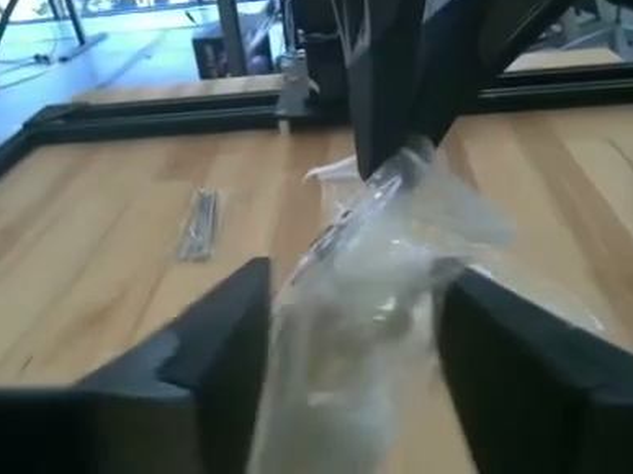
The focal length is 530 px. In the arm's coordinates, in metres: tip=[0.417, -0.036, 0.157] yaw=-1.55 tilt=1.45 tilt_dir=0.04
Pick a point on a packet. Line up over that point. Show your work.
Packet: pixel (381, 286)
Going straight down, the gripper lands at: (359, 277)
Offset right in the picture ≈ 0.004 m
Offset up in the picture ≈ -0.007 m
Picture right, in the arm's axes = (cos(yaw), sin(yaw)) = (cos(-1.55), sin(-1.55)) = (0.021, -1.000)
Picture up, in the arm's axes = (-sin(yaw), cos(yaw)) = (1.000, 0.021)
Move = offset right × picture right + offset up × picture up = 0.004 × (0.021, -1.000) + (-0.007) × (1.000, 0.021) = (-0.007, -0.004) m
New position = tip + move = (0.417, -0.036) + (-0.007, -0.004) = (0.410, -0.040) m
Distance to move = √((-0.007)² + (-0.004)²) = 0.008 m
Already lined up (within 0.02 m)? 0.008 < 0.02, so yes
